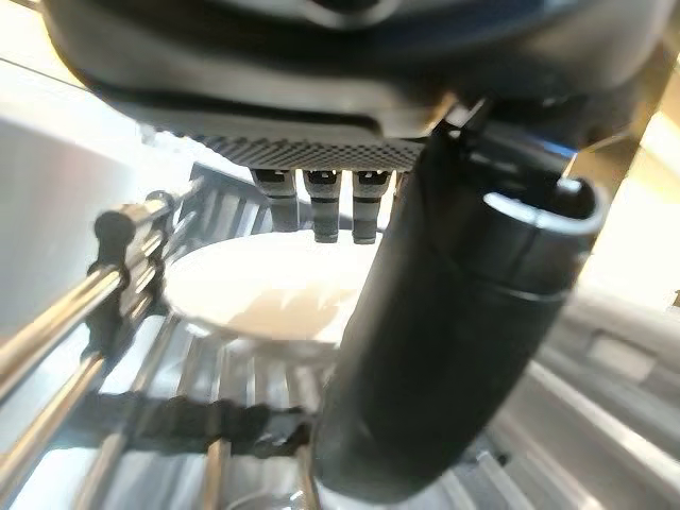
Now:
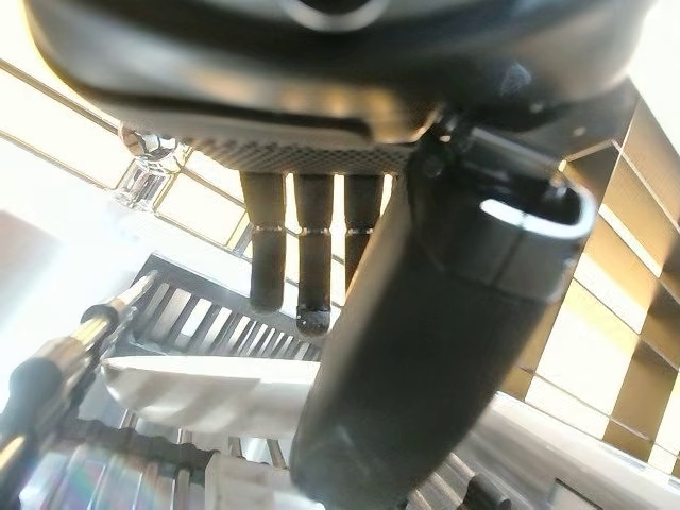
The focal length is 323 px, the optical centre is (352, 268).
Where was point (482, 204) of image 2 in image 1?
moved
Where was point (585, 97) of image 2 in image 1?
on the gripper
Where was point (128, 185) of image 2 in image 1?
hidden
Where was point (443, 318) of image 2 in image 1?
on the gripper
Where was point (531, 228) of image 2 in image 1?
moved
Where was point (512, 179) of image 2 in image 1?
on the gripper
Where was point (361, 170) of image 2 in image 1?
on the gripper
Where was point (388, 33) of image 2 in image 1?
on the gripper
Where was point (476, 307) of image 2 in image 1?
on the gripper
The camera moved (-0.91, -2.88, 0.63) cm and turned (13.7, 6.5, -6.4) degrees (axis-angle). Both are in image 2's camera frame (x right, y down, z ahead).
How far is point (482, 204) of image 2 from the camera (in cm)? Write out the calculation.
In image 1: it moved, so can't triangulate
Depth ≈ 5.2 cm
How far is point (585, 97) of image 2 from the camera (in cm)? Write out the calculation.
In image 1: it moves with the camera, so can't triangulate
Depth ≈ 5.0 cm
